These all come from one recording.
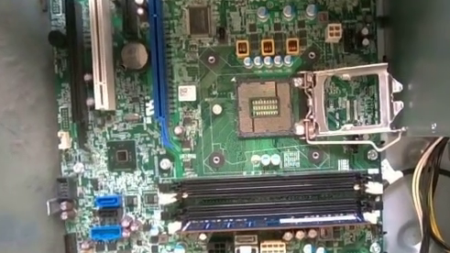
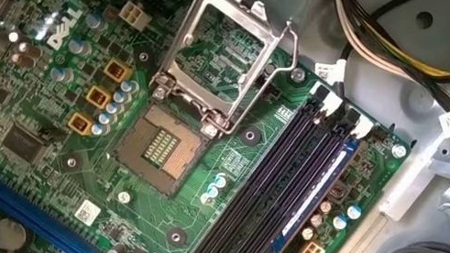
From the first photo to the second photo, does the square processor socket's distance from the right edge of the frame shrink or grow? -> grow
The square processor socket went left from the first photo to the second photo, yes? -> yes
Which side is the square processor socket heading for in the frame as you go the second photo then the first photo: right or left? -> right
